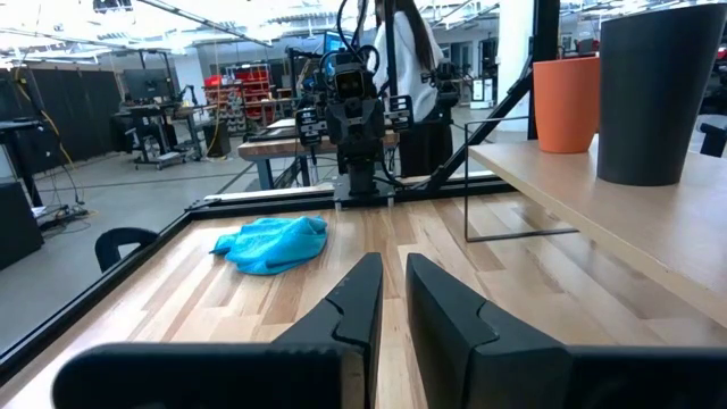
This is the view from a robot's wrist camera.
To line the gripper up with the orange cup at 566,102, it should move 20.8 centimetres right and 2.7 centimetres up.
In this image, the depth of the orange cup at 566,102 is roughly 40.0 centimetres.
